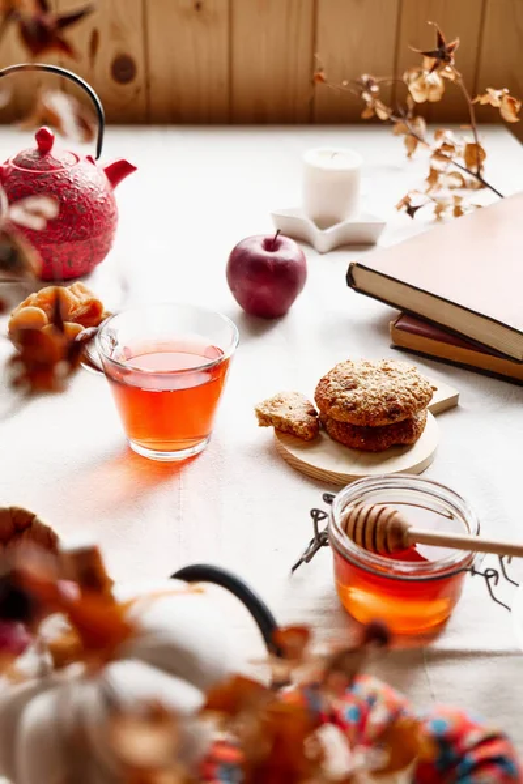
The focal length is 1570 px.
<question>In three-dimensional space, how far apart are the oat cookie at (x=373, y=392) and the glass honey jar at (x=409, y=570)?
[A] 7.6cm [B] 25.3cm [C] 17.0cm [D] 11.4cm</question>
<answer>[C]</answer>
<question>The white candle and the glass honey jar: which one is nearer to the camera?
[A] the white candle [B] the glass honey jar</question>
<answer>[B]</answer>
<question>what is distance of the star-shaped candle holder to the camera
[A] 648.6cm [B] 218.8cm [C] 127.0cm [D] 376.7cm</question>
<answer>[C]</answer>
